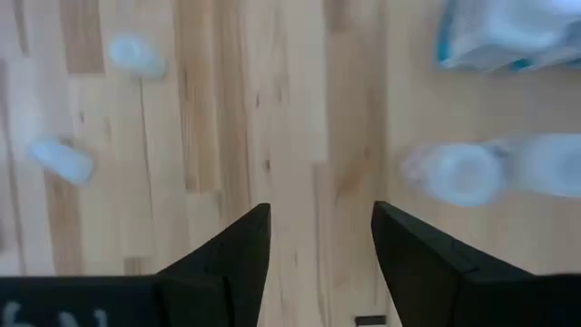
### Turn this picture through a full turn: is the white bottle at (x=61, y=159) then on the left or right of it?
left

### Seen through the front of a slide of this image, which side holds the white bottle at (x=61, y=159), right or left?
left

